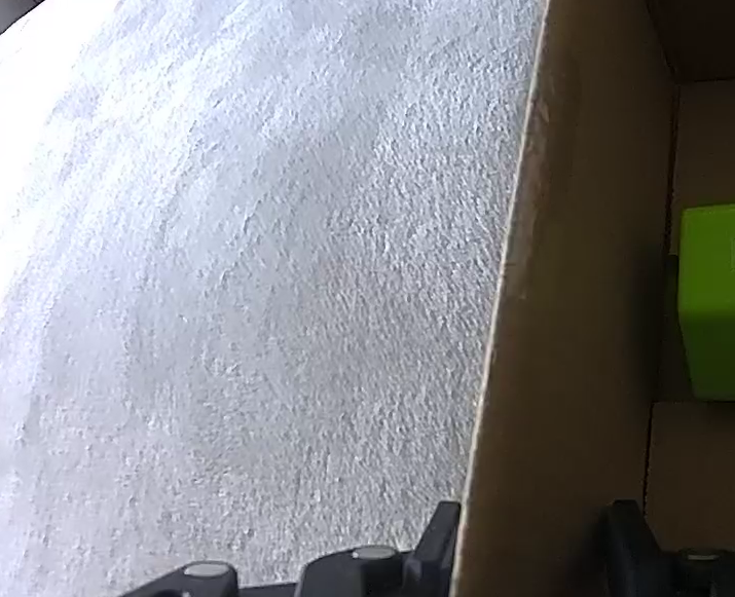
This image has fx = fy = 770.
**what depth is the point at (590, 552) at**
approximately 13.5 centimeters

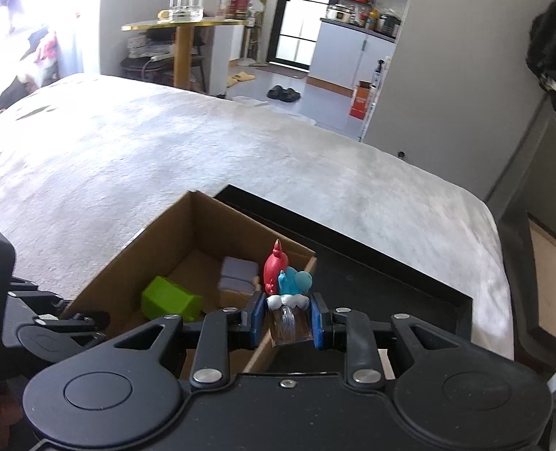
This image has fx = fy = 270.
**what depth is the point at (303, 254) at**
approximately 24.0 centimeters

